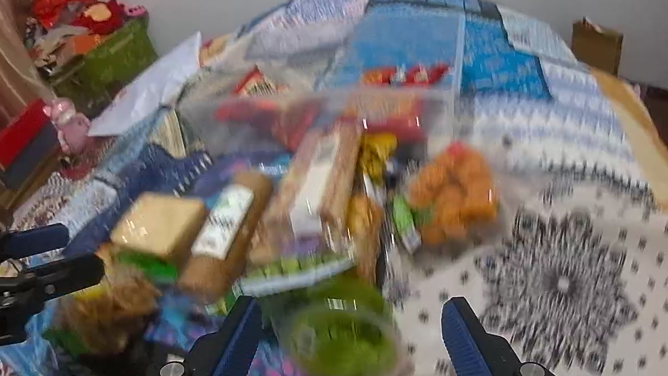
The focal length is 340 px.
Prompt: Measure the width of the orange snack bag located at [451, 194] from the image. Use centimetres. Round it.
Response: The orange snack bag located at [451, 194]: about 5 centimetres.

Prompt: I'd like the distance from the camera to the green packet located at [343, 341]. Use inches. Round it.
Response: It's roughly 5 inches from the lens.

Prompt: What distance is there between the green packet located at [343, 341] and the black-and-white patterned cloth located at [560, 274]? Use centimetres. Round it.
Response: ~13 centimetres

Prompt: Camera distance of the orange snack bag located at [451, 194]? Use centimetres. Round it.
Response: Depth: 19 centimetres.

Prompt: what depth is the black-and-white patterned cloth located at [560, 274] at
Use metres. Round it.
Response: It's 0.17 metres away.

